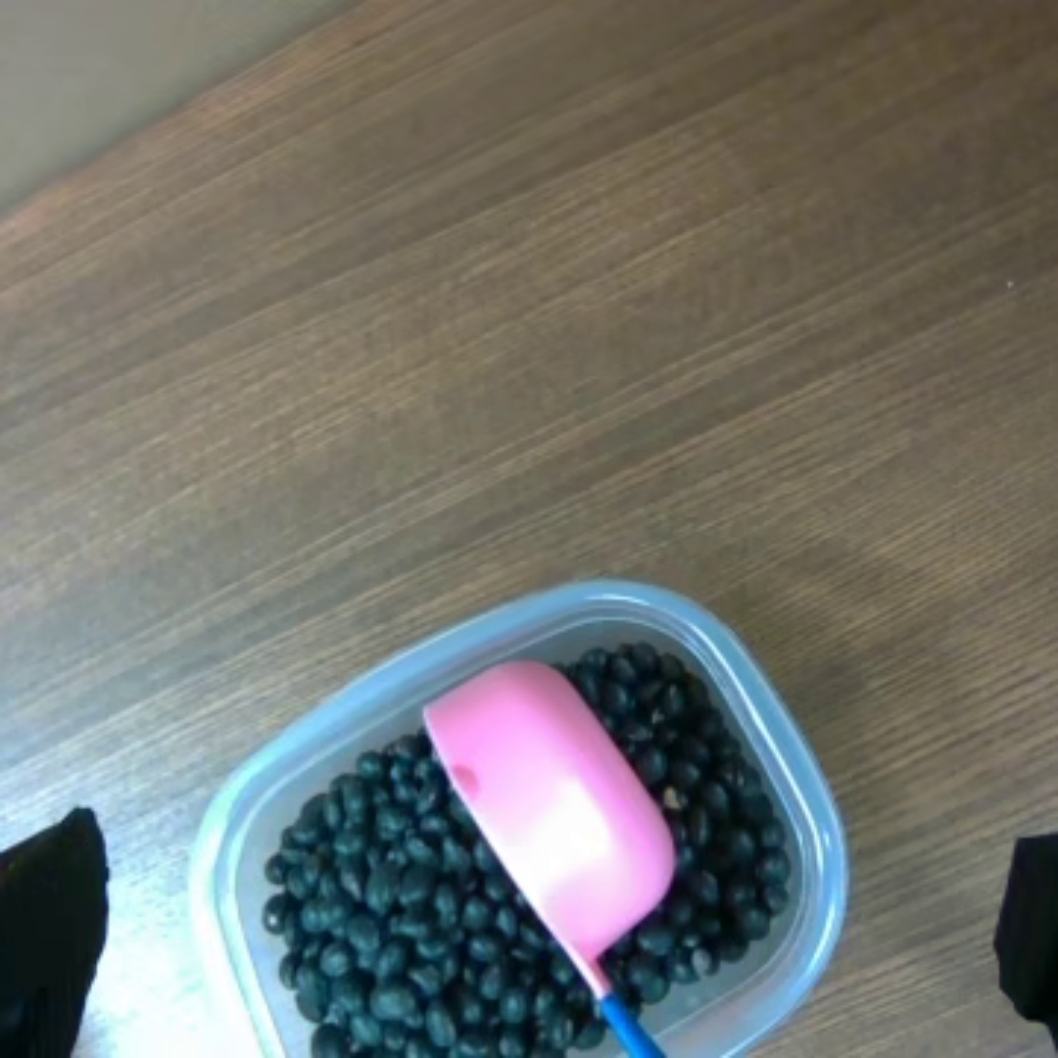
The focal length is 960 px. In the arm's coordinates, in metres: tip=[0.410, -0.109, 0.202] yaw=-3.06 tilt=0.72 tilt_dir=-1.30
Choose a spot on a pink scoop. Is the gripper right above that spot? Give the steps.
Pink scoop: pixel (542, 777)
Going straight down, the gripper lands at: (670, 831)
Offset right in the image ~ -0.026 m
Offset up in the image ~ 0.012 m
Image right, in the arm's axes = (cos(yaw), sin(yaw)) = (cos(-3.06), sin(-3.06)) = (-0.997, -0.082)
Image up, in the arm's axes = (-sin(yaw), cos(yaw)) = (0.082, -0.997)
Move = offset right * image right + offset up * image up = -0.026 * (-0.997, -0.082) + 0.012 * (0.082, -0.997) = (0.027, -0.010) m
Target = tip + move = (0.410, -0.109) + (0.027, -0.010) = (0.437, -0.119) m
Length of the move = sqrt(0.027**2 + (-0.010)**2) = 0.029 m
Lined up (within 0.02 m)? 0.029 >= 0.02, so no
